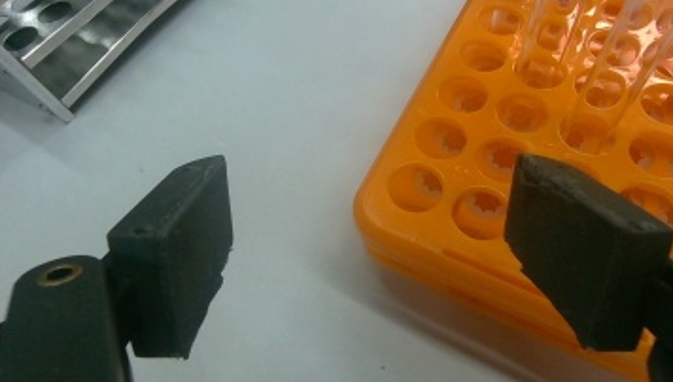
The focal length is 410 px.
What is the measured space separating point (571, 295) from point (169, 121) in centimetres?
21.7

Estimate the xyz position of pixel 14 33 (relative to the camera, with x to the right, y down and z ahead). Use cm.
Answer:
(-16.3, -8.0, 20.7)

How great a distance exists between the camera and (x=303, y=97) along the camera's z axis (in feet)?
0.753

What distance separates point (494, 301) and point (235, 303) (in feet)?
0.344

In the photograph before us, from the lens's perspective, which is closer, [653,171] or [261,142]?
[653,171]

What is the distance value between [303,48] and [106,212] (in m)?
0.144

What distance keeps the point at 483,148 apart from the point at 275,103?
127mm

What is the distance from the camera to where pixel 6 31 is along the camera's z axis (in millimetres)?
204

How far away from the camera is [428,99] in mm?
155

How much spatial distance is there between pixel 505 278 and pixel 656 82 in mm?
97

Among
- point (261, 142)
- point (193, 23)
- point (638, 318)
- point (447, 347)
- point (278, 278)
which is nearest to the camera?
point (638, 318)

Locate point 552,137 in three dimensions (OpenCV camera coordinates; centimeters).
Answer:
(7.5, -1.9, 14.0)

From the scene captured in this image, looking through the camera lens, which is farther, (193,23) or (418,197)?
(193,23)

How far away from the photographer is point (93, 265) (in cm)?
7.0

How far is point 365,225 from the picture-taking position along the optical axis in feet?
0.441

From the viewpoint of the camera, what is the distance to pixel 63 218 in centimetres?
20.9

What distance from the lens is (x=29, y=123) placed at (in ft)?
0.805

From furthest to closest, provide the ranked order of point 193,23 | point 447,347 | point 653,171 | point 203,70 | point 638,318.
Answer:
point 193,23
point 203,70
point 447,347
point 653,171
point 638,318

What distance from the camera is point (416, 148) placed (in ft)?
0.475

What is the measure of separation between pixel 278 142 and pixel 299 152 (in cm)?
1.4

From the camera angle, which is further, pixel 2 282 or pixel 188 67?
pixel 188 67

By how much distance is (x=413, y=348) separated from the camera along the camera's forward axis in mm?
158

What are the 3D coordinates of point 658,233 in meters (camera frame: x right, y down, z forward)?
(0.052, 0.007, 0.065)
